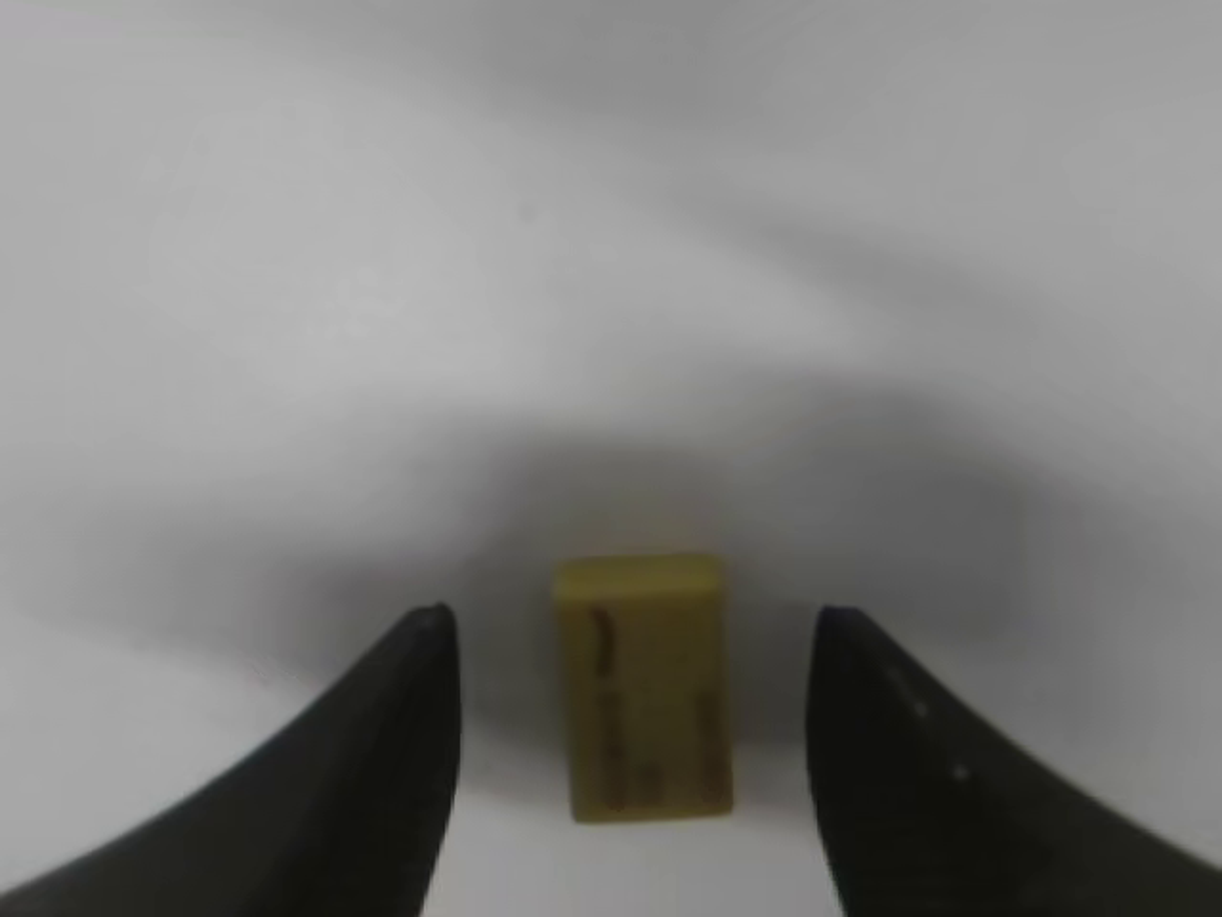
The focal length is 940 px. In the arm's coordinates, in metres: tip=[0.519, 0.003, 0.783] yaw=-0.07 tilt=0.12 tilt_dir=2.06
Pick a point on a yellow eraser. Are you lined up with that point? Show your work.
Yellow eraser: pixel (642, 688)
Where the gripper would land: (628, 674)
Gap right in the image: about 0.001 m
Gap up in the image: about 0.000 m
Image right, in the arm's axes = (cos(yaw), sin(yaw)) = (cos(-0.07), sin(-0.07)) = (0.998, -0.070)
Image up, in the arm's axes = (-sin(yaw), cos(yaw)) = (0.070, 0.998)
Move = gap right * image right + gap up * image up = 0.001 * (0.998, -0.070) + 0.000 * (0.070, 0.998) = (0.001, 0.000) m
Goal = tip + move = (0.519, 0.003) + (0.001, 0.000) = (0.520, 0.003) m
Distance to move = sqrt(0.001^2 + 0.000^2) = 0.001 m
Lined up (within 0.02 m)? 0.001 < 0.02, so yes
